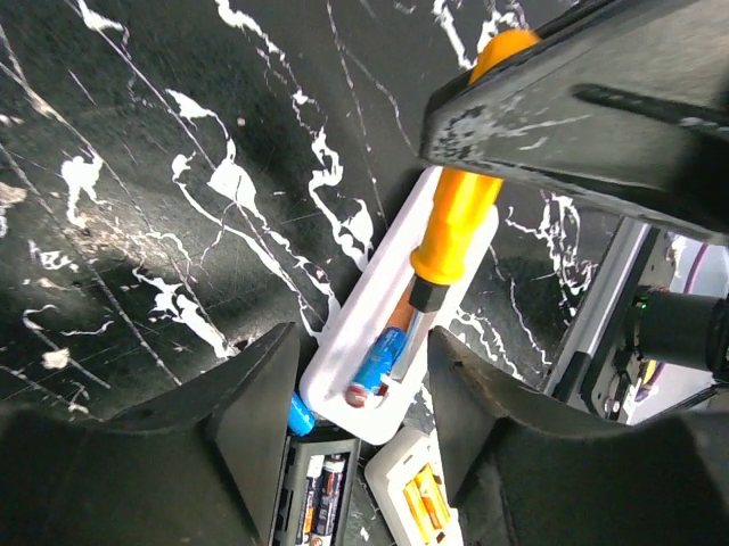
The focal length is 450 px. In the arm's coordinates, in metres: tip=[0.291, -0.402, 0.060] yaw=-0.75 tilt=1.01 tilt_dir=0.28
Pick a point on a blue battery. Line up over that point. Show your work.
Blue battery: at (385, 352)
Where the gripper would land: (291, 318)
Gap right in the picture ~ 0.031 m
Gap up in the picture ~ -0.014 m
Picture right, in the arm's axes = (cos(yaw), sin(yaw)) = (cos(-0.75), sin(-0.75)) = (0.732, -0.682)
Picture up, in the arm's axes = (-sin(yaw), cos(yaw)) = (0.682, 0.732)
Move = gap right * picture right + gap up * picture up = 0.031 * (0.732, -0.682) + (-0.014) * (0.682, 0.732) = (0.013, -0.031) m
New position = tip + move = (0.291, -0.402) + (0.013, -0.031) = (0.304, -0.433) m
Distance to move = sqrt(0.013**2 + (-0.031)**2) = 0.034 m
Already lined up (within 0.02 m)? 0.034 >= 0.02, so no
